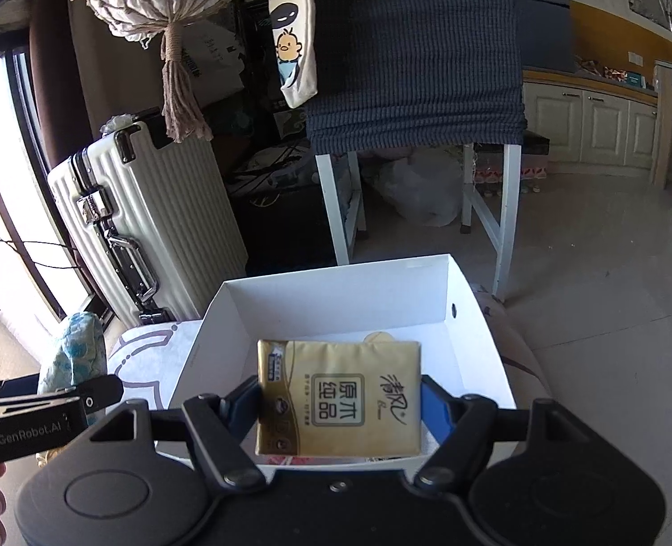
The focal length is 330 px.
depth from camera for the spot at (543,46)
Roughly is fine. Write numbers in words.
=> ninety-seven centimetres
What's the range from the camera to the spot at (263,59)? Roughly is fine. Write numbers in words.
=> one hundred sixteen centimetres
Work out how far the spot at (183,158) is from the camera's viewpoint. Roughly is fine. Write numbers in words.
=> sixty centimetres
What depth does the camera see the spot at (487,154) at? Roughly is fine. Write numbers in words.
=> one hundred eight centimetres
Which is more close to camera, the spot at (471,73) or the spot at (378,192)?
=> the spot at (471,73)
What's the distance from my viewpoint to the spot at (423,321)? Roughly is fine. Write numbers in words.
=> forty-seven centimetres
